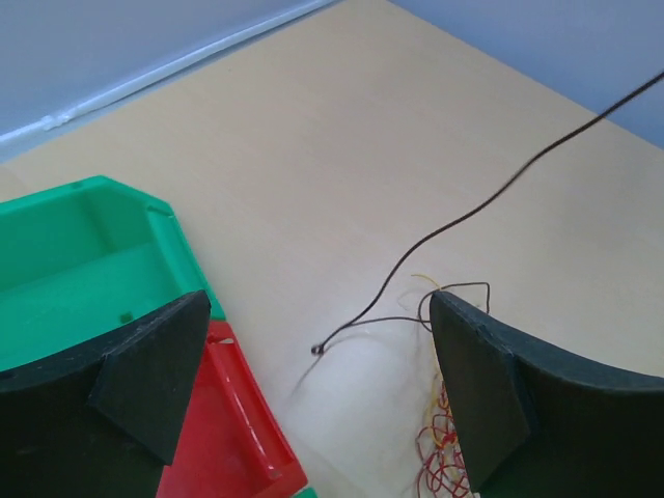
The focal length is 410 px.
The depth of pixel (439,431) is 11.9 inches.
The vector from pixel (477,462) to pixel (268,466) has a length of 6.3 inches.
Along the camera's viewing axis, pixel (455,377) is 4.8 inches out.
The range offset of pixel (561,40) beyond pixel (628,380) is 19.8 inches.
